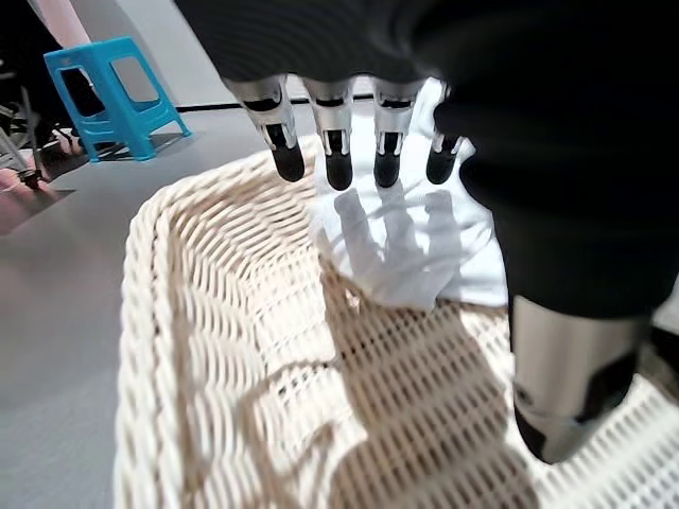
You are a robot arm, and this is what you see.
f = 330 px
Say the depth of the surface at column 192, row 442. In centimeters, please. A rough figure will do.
13 cm
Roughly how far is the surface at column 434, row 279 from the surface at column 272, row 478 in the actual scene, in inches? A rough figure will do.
6 in
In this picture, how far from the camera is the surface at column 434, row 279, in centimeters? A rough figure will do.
21 cm
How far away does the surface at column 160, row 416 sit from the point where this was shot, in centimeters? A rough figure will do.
13 cm
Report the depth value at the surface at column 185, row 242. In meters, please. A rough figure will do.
0.21 m
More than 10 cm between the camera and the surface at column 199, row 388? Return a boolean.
true
